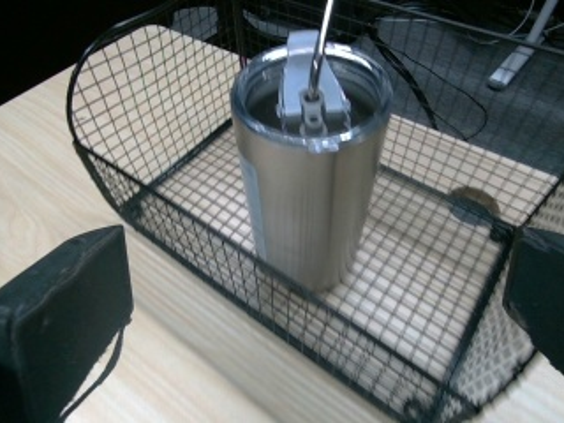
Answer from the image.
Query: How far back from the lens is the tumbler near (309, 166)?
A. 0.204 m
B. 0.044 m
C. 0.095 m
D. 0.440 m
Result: A.
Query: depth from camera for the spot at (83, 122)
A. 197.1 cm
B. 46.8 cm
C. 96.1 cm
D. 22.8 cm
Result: B.
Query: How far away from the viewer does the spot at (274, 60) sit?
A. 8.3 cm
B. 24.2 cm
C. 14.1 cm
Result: B.
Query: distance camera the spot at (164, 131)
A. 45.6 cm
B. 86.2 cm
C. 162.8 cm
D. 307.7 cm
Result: A.
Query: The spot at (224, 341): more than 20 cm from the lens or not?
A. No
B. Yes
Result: B.
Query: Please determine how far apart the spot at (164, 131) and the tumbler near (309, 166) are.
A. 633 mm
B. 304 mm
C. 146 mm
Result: B.
